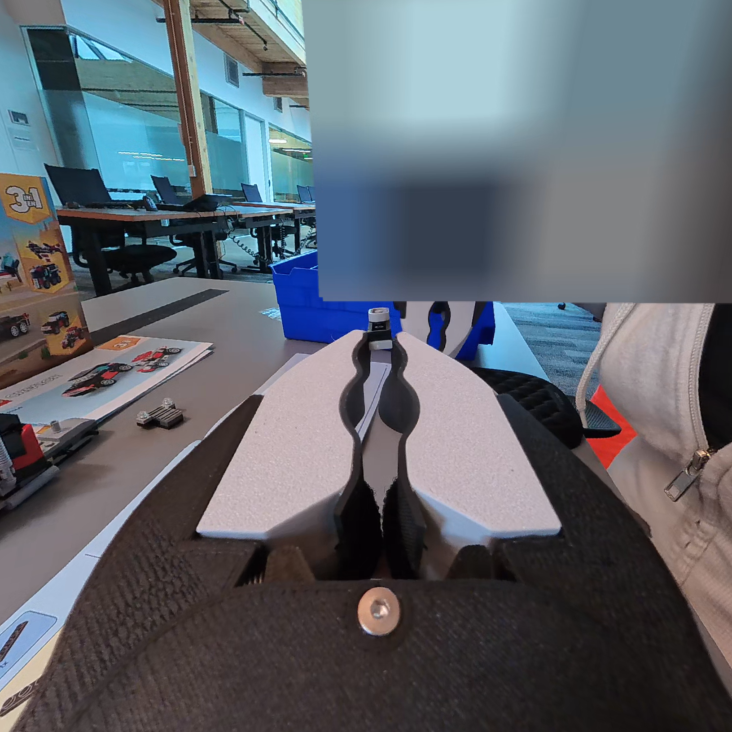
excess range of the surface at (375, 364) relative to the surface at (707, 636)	0.279 m.
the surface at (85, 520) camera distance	0.227 m.
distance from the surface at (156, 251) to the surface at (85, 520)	3.037 m.
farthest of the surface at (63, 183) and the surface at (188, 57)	The surface at (188, 57).
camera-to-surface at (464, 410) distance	0.088 m.
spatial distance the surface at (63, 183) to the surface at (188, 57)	2.385 m.
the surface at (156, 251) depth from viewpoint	2.763 m.
